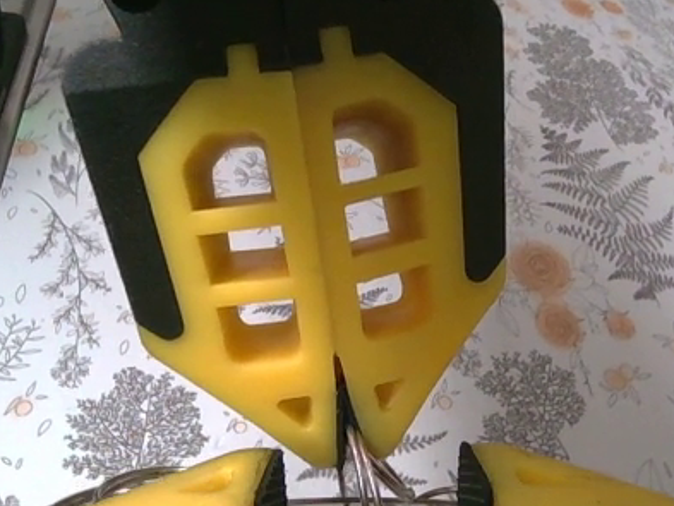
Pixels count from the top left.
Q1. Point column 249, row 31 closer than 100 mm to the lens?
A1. Yes

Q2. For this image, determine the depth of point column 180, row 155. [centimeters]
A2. Roughly 8 cm from the viewpoint.

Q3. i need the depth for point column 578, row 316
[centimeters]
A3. The camera is 39 cm from point column 578, row 316.

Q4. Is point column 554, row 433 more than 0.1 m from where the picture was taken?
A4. Yes

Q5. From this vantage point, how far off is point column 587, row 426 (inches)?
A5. 14 in, roughly.

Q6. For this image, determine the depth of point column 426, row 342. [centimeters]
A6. Point column 426, row 342 sits about 10 cm away.

